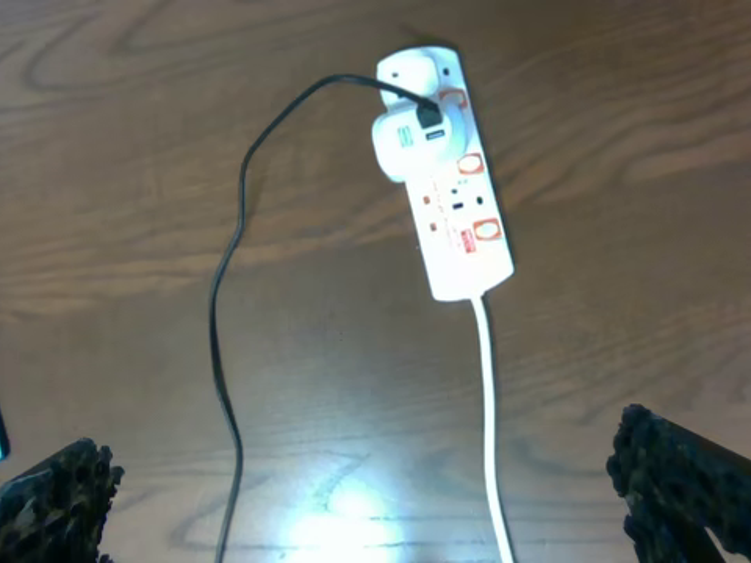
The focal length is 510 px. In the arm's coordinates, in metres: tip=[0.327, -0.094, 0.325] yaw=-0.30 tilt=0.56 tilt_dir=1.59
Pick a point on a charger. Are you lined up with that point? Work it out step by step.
Charger: pixel (421, 143)
Going straight down, the gripper lands at: (418, 360)
Offset right in the picture ≈ 0.005 m
Offset up in the picture ≈ 0.162 m
Picture right, in the arm's axes = (cos(yaw), sin(yaw)) = (cos(-0.30), sin(-0.30)) = (0.955, -0.296)
Picture up, in the arm's axes = (-sin(yaw), cos(yaw)) = (0.296, 0.955)
Move = offset right × picture right + offset up × picture up = 0.005 × (0.955, -0.296) + 0.162 × (0.296, 0.955) = (0.053, 0.153) m
Target = tip + move = (0.327, -0.094) + (0.053, 0.153) = (0.380, 0.059) m
Distance to move = √(0.053² + 0.153²) = 0.162 m
Lined up (within 0.02 m)? 0.162 ≥ 0.02, so no
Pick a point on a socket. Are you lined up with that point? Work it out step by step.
Socket: pixel (448, 179)
Going straight down, the gripper lands at: (418, 360)
Offset right in the picture ≈ 0.025 m
Offset up in the picture ≈ 0.143 m
Picture right, in the arm's axes = (cos(yaw), sin(yaw)) = (cos(-0.30), sin(-0.30)) = (0.955, -0.296)
Picture up, in the arm's axes = (-sin(yaw), cos(yaw)) = (0.296, 0.955)
Move = offset right × picture right + offset up × picture up = 0.025 × (0.955, -0.296) + 0.143 × (0.296, 0.955) = (0.066, 0.129) m
Target = tip + move = (0.327, -0.094) + (0.066, 0.129) = (0.393, 0.035) m
Distance to move = √(0.066² + 0.129²) = 0.145 m
Lined up (within 0.02 m)? 0.145 ≥ 0.02, so no
